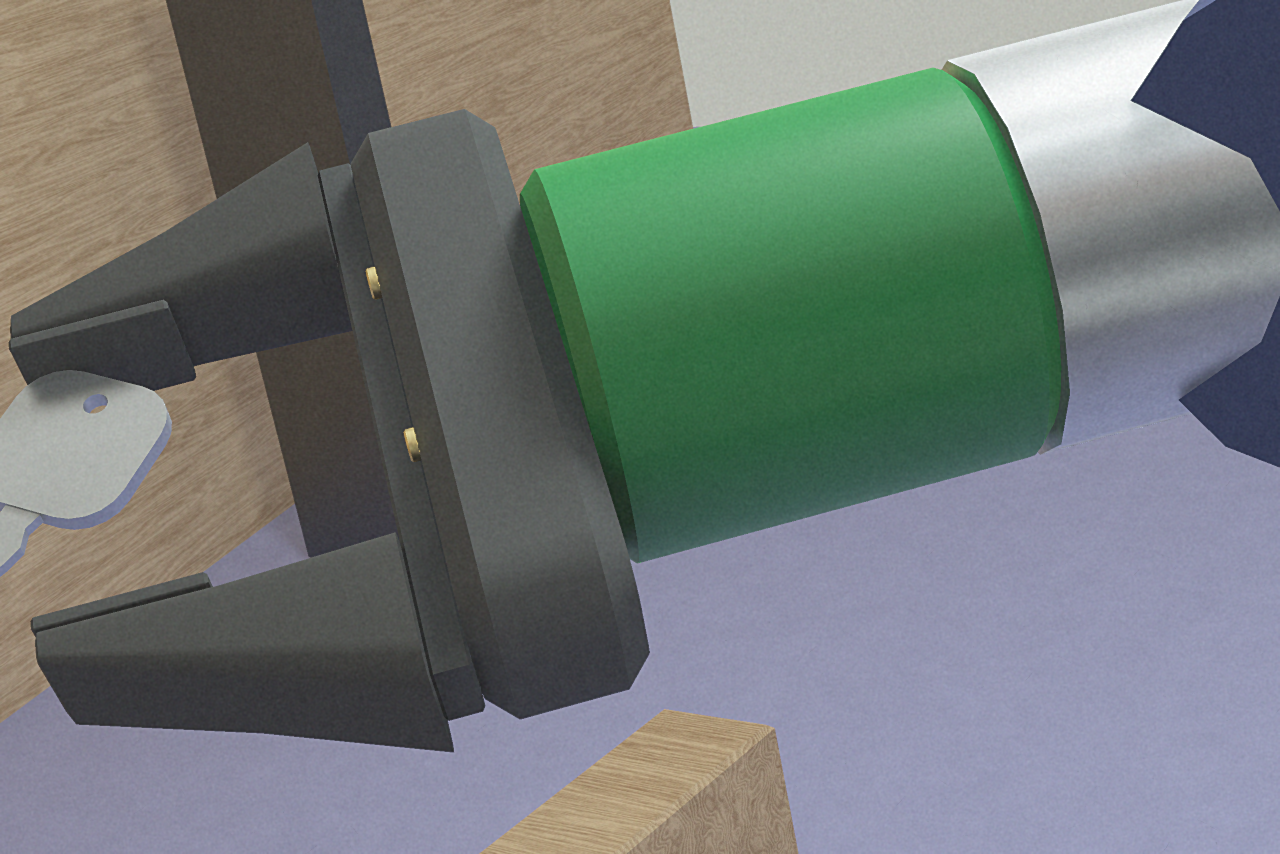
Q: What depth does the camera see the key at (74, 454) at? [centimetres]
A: 33
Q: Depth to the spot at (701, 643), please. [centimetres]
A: 269
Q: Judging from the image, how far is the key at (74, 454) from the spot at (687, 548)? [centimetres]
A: 10
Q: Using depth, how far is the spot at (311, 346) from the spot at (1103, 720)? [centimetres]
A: 133
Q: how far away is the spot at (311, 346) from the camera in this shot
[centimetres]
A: 309
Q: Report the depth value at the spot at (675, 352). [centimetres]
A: 30
